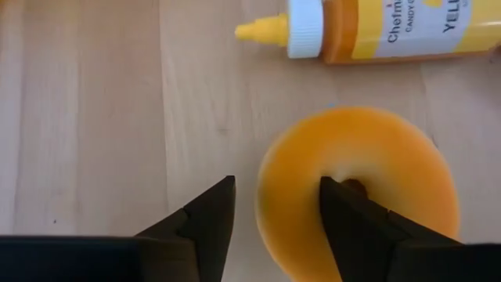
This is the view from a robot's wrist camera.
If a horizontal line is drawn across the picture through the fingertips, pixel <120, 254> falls below it.
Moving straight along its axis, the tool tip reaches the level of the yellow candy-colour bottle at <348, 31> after 2cm.
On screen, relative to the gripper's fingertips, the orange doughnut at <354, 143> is higher.
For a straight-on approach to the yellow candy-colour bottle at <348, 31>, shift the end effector 3cm to the right and 6cm up.
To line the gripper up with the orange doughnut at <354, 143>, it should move 3cm to the right and 2cm up.
